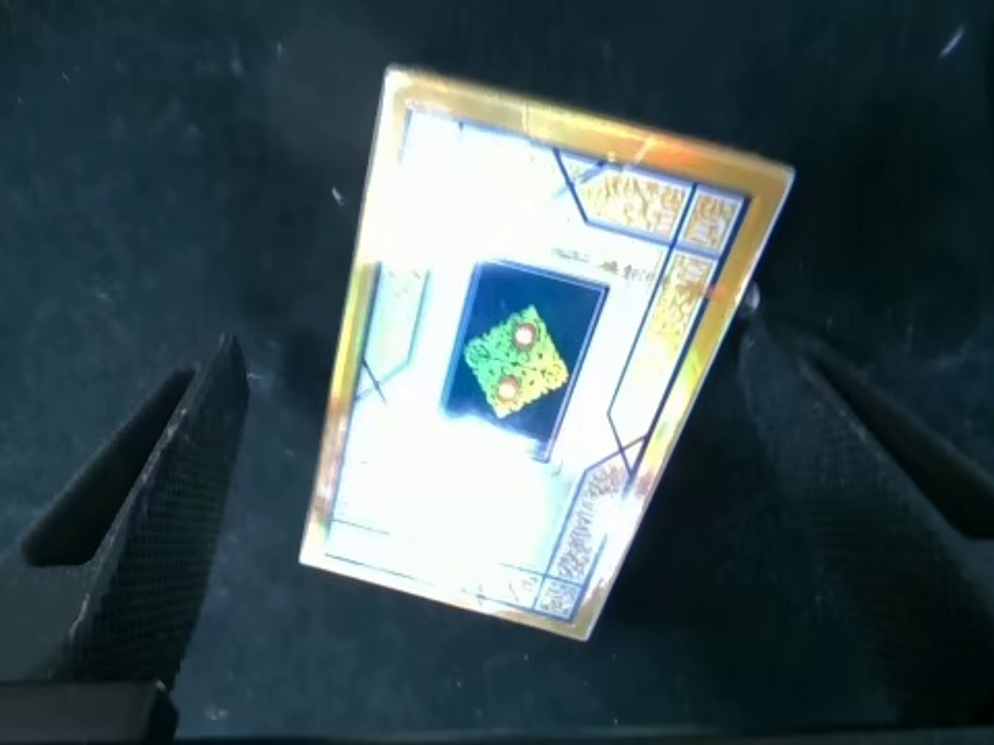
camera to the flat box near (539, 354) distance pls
110 millimetres from the camera.

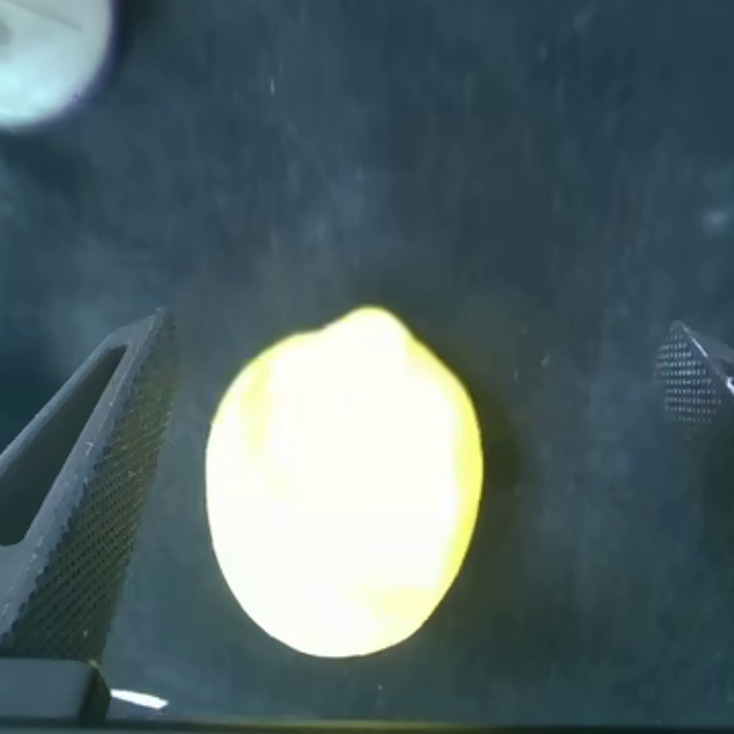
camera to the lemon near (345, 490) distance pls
139 millimetres from the camera.

